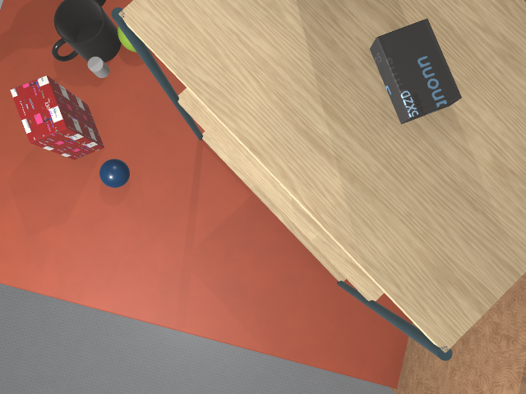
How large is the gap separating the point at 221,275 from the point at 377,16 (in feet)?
1.88

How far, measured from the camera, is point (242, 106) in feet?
1.17

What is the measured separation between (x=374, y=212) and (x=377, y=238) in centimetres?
2.2

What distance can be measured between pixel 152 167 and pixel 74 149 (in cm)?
14.2

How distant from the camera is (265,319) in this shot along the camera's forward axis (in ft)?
2.65

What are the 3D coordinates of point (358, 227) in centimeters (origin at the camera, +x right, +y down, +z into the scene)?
(7.8, 2.5, 34.7)

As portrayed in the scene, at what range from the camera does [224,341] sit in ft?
2.64

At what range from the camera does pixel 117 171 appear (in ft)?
2.56

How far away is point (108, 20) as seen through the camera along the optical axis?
783 mm

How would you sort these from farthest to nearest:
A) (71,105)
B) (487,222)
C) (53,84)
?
(71,105) > (53,84) > (487,222)

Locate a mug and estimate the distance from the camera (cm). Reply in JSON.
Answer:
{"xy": [83, 28], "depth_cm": 85.2}

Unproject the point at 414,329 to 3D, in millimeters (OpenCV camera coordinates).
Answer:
(142, 125, 400)

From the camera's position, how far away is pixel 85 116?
79.5cm

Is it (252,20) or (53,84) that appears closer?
(252,20)

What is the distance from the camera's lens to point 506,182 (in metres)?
0.35

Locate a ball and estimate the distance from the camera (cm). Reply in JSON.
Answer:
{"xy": [114, 173], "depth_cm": 77.8}

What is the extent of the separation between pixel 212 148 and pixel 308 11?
1.582ft

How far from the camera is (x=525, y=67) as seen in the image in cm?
35.8

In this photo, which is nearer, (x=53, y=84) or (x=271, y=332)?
(x=53, y=84)
